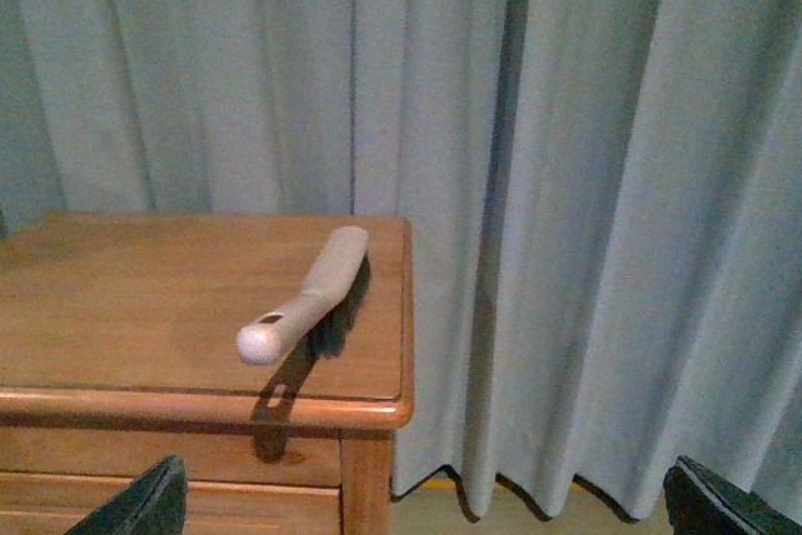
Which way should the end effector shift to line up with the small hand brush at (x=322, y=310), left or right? left
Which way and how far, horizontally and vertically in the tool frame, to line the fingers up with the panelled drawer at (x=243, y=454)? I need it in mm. left 112 millimetres, then down 237 millimetres
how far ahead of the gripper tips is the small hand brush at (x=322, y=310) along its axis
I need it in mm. around 302 millimetres
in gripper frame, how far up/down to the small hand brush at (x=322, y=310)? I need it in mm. down 119 millimetres
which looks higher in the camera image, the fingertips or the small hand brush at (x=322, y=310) the small hand brush at (x=322, y=310)
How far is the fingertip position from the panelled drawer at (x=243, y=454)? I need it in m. around 0.387 metres
